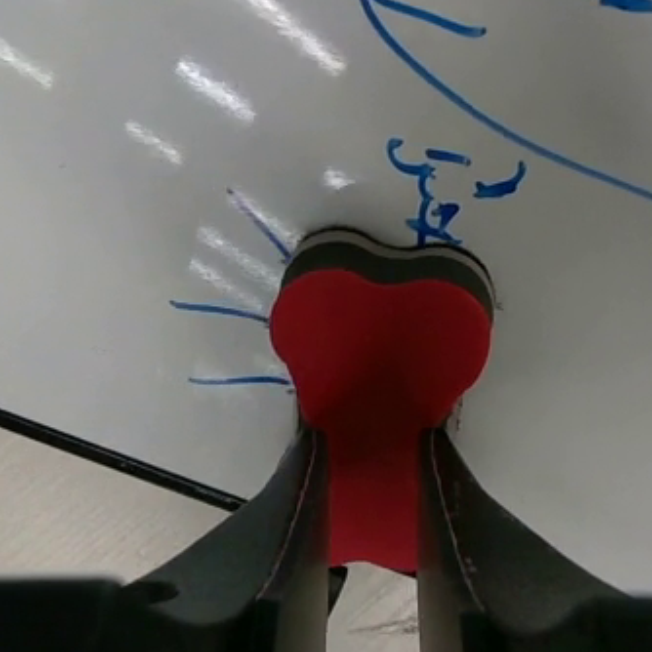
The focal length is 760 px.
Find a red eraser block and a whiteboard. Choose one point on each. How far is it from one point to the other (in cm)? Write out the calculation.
Red eraser block: pixel (381, 328), depth ≈ 14.1 cm
Whiteboard: pixel (59, 114), depth ≈ 13.7 cm
Gap in the image plane ≈ 7.0 cm
Depth gap = 14.1 - 13.7 = 0.4 cm
Distance = √(gap in the image plane² + depth gap²) = √(7.0² + 0.4²) = 7.0 cm
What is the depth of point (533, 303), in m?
0.149
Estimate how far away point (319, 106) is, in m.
0.131
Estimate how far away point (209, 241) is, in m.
0.148
